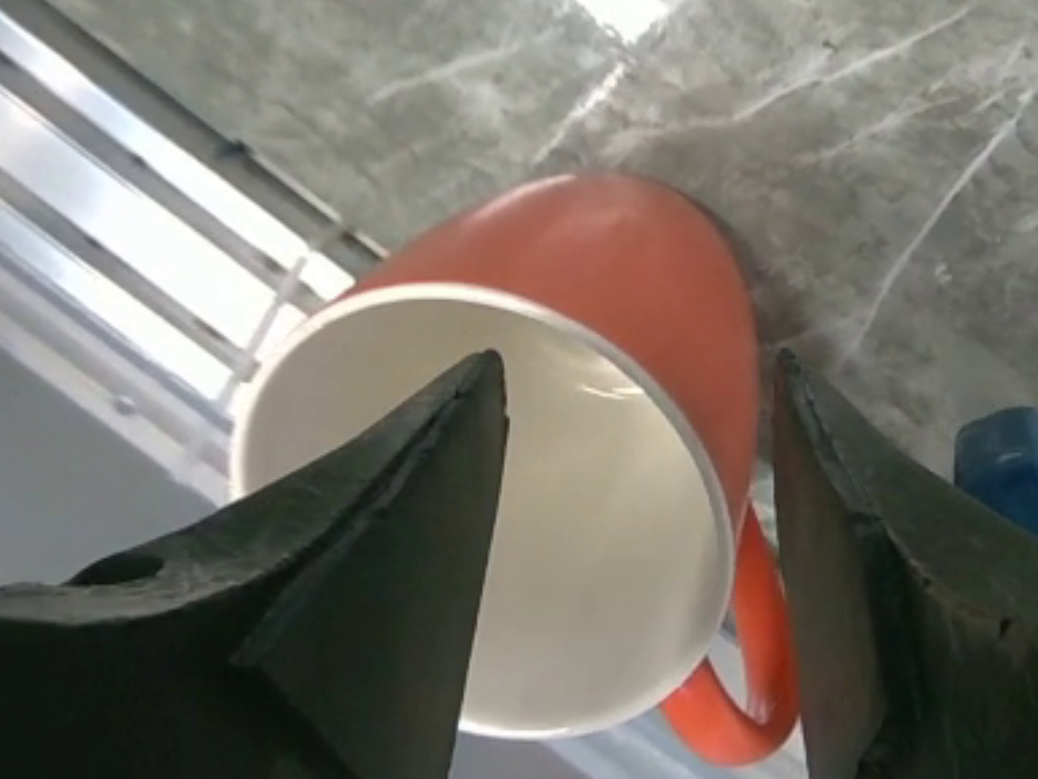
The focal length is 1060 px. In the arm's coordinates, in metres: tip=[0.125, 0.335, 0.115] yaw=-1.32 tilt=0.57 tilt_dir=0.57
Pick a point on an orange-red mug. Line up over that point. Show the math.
Orange-red mug: at (599, 281)
Spot straight below the gripper: (647, 355)
Gap right in the image: about -0.010 m
Gap up in the image: about 0.008 m
Image right, in the arm's axes = (cos(yaw), sin(yaw)) = (cos(-1.32), sin(-1.32)) = (0.248, -0.969)
Image up, in the arm's axes = (-sin(yaw), cos(yaw)) = (0.969, 0.248)
Move = gap right * image right + gap up * image up = -0.010 * (0.248, -0.969) + 0.008 * (0.969, 0.248) = (0.005, 0.012) m
Goal = tip + move = (0.125, 0.335) + (0.005, 0.012) = (0.130, 0.347) m
Distance to move = sqrt(0.005^2 + 0.012^2) = 0.013 m
Lined up before moving (within 0.02 m)? 0.013 < 0.02, so yes
